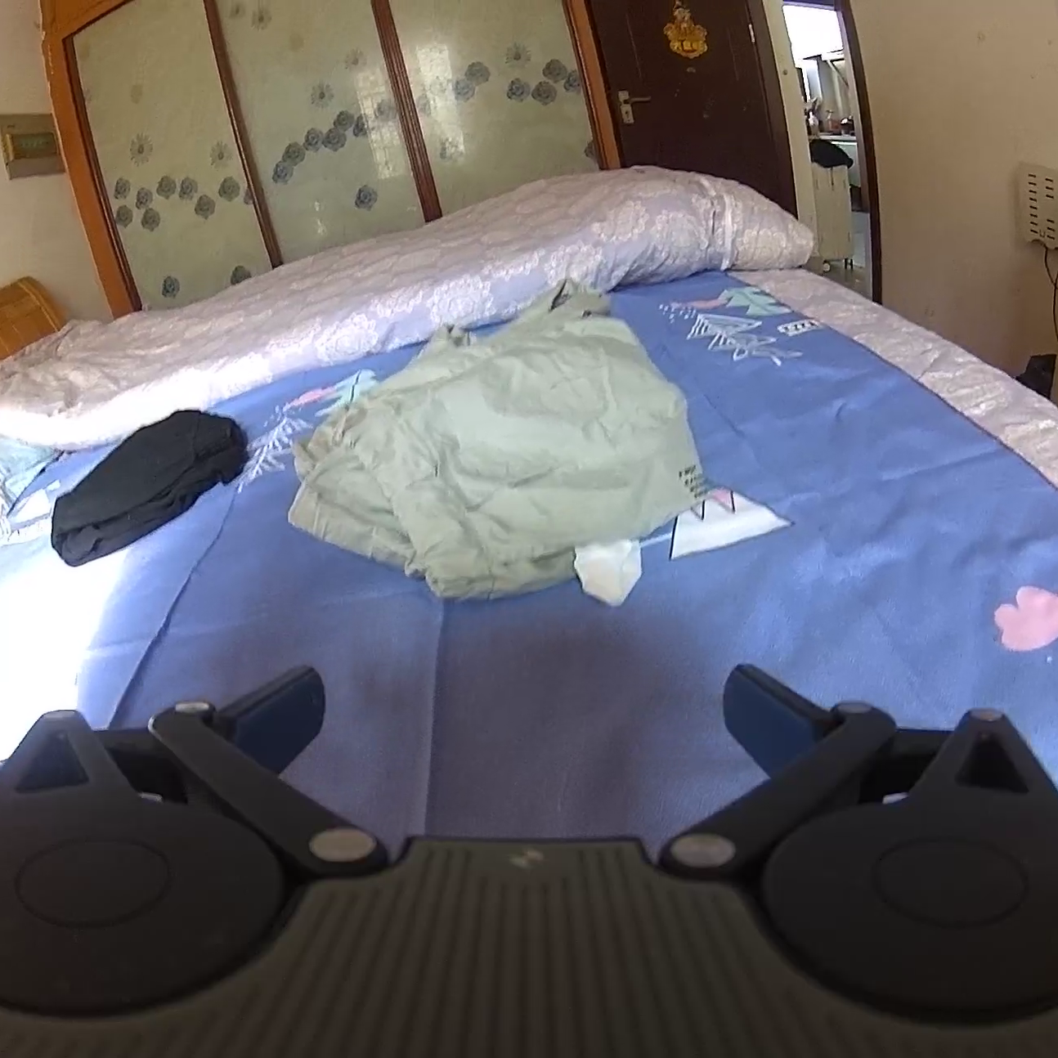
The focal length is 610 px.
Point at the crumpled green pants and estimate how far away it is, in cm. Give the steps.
Location: (504, 459)
Opposite edges: (341, 546), (655, 369)
Size in pixels = √((655 - 341)² + (546 - 369)²) = 360 px
Actual size ≈ 27.8 cm
Depth = focal length · actual size / size in pixels = 610 · 27.8 / 360 = 47.1 cm
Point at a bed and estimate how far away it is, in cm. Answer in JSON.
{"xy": [822, 524], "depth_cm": 36.7}
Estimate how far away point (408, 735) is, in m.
0.31
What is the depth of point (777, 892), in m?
0.05
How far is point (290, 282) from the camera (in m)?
1.27
